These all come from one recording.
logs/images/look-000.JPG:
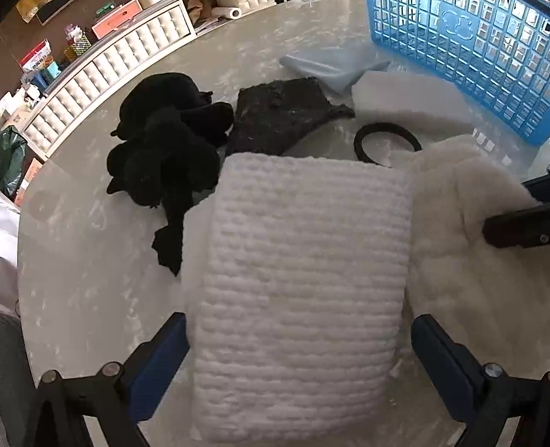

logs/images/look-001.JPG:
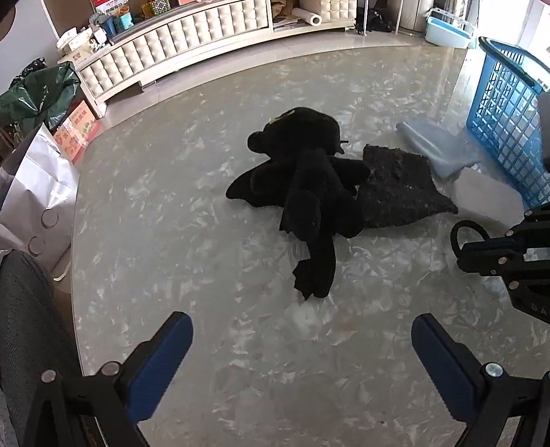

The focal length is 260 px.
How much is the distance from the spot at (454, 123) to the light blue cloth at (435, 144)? 79 millimeters.
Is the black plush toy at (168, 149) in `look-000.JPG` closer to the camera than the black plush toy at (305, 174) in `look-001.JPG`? Yes.
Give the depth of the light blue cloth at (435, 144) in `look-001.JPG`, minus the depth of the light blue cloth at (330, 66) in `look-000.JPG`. 45 millimeters.
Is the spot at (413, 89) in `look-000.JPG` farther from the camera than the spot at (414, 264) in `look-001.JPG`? No.
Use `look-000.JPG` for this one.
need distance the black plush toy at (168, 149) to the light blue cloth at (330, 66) 158 millimeters.
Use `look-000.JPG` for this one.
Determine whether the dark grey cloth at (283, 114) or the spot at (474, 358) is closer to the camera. The spot at (474, 358).
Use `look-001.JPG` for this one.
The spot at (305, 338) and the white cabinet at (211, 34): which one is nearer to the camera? The spot at (305, 338).
